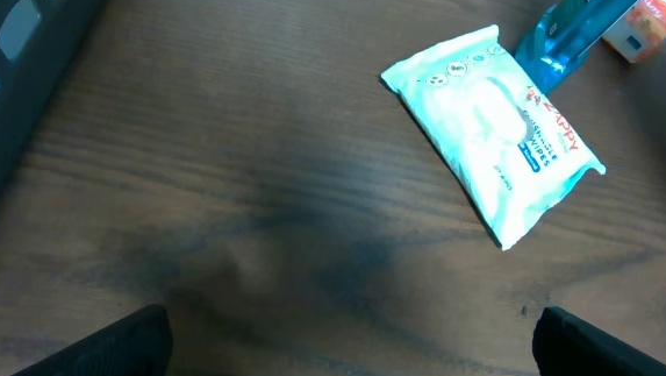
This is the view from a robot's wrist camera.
what depth is the surface at (582, 341) at
Use cm. No need to be exact. Leave out the unit.
Answer:
7
Estimate depth: the surface at (579, 203). Use cm. No need to be exact. Leave out the unit.
Answer:
24
Please report the distance between the lens and the surface at (209, 340). Use cm. No need to be exact. Leave out the unit.
Answer:
17
What's the camera depth reading for the surface at (220, 111)? Use cm. No need to be exact. Leave out the unit.
Answer:
22
distance from camera to the surface at (414, 275)? Use cm. No need to be exact. Leave out the unit.
Answer:
20
